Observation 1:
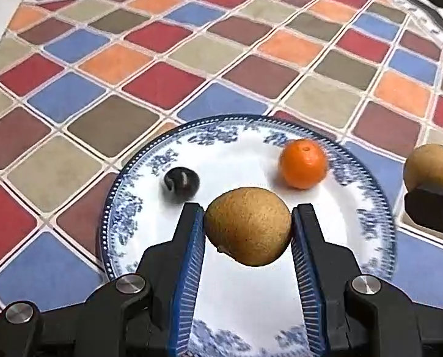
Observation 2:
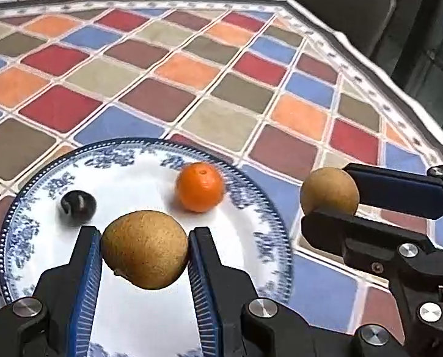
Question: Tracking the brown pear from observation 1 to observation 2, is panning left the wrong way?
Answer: no

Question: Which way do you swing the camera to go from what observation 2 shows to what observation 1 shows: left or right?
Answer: left

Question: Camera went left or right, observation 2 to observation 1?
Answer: left

